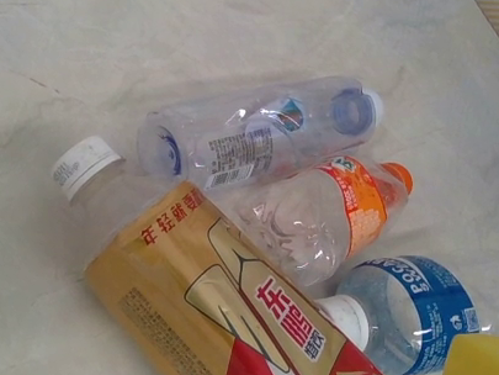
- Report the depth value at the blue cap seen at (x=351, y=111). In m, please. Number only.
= 0.332
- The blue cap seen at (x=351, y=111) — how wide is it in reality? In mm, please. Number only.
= 35
